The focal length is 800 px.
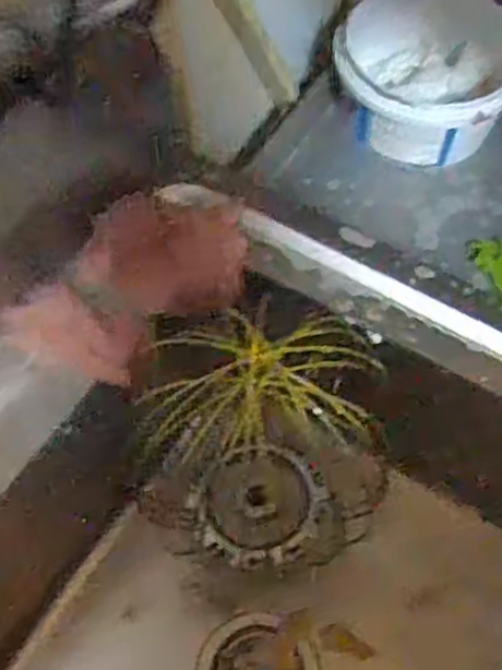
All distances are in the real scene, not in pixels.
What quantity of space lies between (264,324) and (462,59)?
0.47 m

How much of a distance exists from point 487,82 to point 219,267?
46.9 centimetres

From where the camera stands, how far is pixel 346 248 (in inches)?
26.32

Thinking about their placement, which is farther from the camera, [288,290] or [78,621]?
[78,621]

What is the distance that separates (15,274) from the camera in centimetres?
62.6

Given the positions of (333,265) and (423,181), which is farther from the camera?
(423,181)

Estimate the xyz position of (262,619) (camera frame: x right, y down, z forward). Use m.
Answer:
(0.011, 0.266, 0.742)

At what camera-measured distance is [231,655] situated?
2.392 feet

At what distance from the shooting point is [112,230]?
65.4 centimetres

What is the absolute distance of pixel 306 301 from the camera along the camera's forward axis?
67.3 cm

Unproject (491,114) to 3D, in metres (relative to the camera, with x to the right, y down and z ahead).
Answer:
(0.253, -0.232, 0.837)

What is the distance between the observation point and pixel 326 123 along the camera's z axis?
95.2 centimetres

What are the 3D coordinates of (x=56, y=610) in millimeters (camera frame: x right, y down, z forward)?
(-176, 250, 727)

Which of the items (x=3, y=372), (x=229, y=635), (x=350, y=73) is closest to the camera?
(x=3, y=372)

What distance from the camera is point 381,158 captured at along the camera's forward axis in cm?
93.5

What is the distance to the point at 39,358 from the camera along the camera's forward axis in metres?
0.63

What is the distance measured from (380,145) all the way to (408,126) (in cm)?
4.3

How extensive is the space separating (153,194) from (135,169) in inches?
0.94

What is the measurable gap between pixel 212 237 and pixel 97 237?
0.09m

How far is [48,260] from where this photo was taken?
0.64 meters

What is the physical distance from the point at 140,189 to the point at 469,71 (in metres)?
0.48

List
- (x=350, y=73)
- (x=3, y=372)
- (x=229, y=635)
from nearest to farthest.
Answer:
1. (x=3, y=372)
2. (x=229, y=635)
3. (x=350, y=73)

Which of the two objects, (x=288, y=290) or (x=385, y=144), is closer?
(x=288, y=290)
